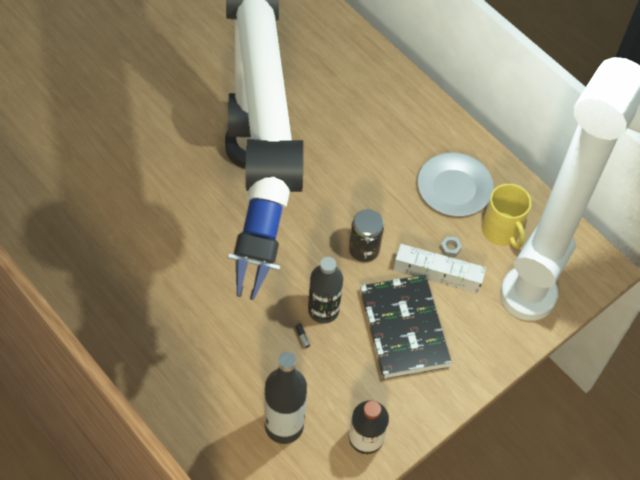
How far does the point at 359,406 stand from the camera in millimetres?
2114

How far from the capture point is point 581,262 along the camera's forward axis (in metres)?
2.419

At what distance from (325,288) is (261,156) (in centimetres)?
31.7

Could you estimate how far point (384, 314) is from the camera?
7.574ft

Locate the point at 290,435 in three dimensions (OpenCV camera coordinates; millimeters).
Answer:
(-55, 367, 2150)

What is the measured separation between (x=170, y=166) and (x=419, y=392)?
738mm

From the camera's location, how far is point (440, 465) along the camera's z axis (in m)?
2.919

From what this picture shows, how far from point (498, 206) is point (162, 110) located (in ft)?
2.552

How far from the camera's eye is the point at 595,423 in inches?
117.96

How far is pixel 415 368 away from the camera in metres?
2.251

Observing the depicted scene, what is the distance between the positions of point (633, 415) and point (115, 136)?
1.529 metres

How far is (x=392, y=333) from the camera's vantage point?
228.7 centimetres

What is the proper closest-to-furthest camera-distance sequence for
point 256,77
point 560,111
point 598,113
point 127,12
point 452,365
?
point 598,113
point 256,77
point 452,365
point 560,111
point 127,12

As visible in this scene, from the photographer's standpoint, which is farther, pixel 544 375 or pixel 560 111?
pixel 544 375

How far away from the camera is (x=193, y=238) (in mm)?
2407

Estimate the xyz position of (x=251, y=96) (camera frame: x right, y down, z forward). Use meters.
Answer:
(-0.126, -0.264, 2.111)

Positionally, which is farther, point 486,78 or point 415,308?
point 486,78

